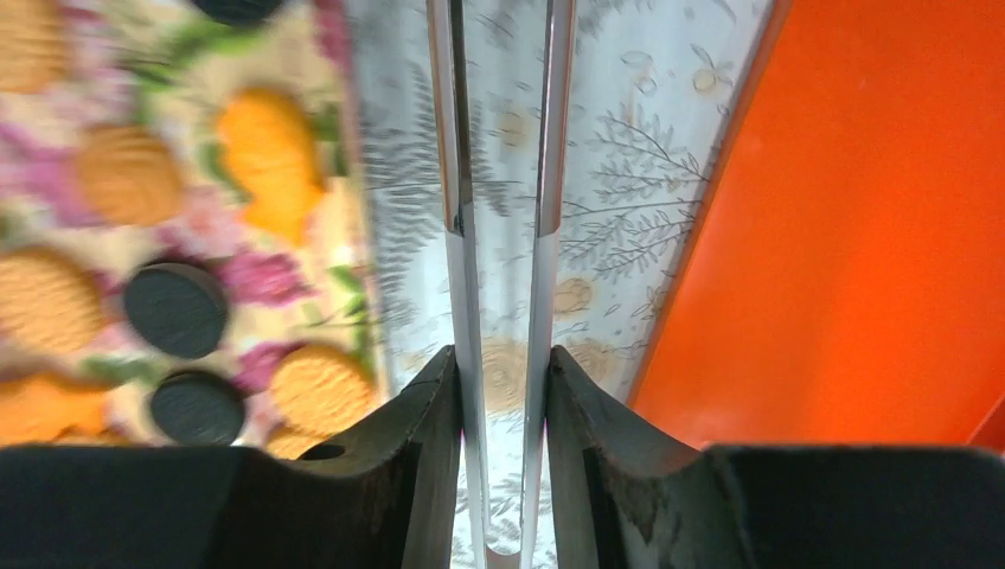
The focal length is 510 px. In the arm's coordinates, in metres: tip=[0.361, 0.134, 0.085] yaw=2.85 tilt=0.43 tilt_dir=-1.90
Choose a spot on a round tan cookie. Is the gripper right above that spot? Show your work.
Round tan cookie: at (50, 296)
Where the gripper would land: (502, 244)
Offset right in the picture ≈ -0.195 m
Offset up in the picture ≈ -0.015 m
Picture right, in the arm's axes = (cos(yaw), sin(yaw)) = (cos(2.85), sin(2.85)) = (-0.958, 0.287)
Picture up, in the arm's axes = (-sin(yaw), cos(yaw)) = (-0.287, -0.958)
Move = offset right · picture right + offset up · picture up = -0.195 · (-0.958, 0.287) + (-0.015) · (-0.287, -0.958) = (0.191, -0.042) m
Target = tip + move = (0.361, 0.134) + (0.191, -0.042) = (0.552, 0.092) m
Length of the move = √(0.191² + (-0.042)²) = 0.196 m
Lined up (within 0.02 m)? 0.196 ≥ 0.02, so no
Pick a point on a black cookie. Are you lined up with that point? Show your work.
Black cookie: at (197, 406)
Where the gripper would land: (502, 244)
Offset right in the picture ≈ -0.148 m
Offset up in the picture ≈ -0.074 m
Picture right, in the arm's axes = (cos(yaw), sin(yaw)) = (cos(2.85), sin(2.85)) = (-0.958, 0.287)
Picture up, in the arm's axes = (-sin(yaw), cos(yaw)) = (-0.287, -0.958)
Move = offset right · picture right + offset up · picture up = -0.148 · (-0.958, 0.287) + (-0.074) · (-0.287, -0.958) = (0.163, 0.028) m
Target = tip + move = (0.361, 0.134) + (0.163, 0.028) = (0.524, 0.162) m
Length of the move = √(0.163² + 0.028²) = 0.165 m
Lined up (within 0.02 m)? 0.165 ≥ 0.02, so no
